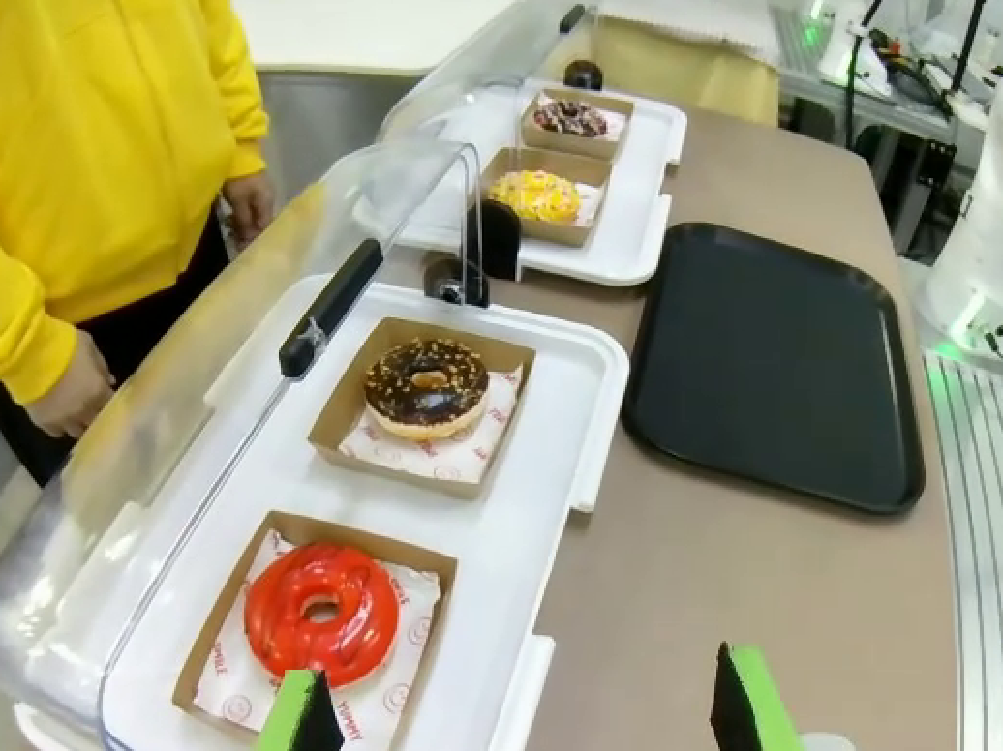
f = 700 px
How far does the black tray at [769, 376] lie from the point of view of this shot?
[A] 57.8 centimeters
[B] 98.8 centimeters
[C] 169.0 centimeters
A
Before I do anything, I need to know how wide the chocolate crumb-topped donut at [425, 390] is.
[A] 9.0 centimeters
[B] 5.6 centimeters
A
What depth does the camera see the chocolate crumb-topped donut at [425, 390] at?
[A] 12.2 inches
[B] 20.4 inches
B
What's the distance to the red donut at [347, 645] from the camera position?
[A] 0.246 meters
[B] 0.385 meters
B
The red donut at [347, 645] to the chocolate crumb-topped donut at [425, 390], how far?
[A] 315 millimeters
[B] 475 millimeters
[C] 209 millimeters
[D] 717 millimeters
C
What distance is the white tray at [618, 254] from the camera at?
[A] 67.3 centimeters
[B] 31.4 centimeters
A
